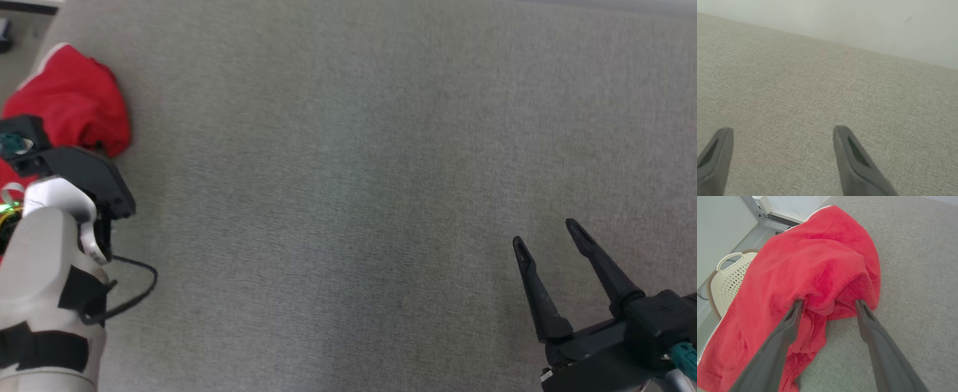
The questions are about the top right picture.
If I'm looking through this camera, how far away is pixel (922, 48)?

Around 48.6 cm.

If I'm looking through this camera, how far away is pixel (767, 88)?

Around 27.2 cm.

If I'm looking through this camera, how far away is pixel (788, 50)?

Around 35.1 cm.

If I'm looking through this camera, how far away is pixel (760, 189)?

Around 17.9 cm.

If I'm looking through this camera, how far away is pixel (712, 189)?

Around 7.9 cm.

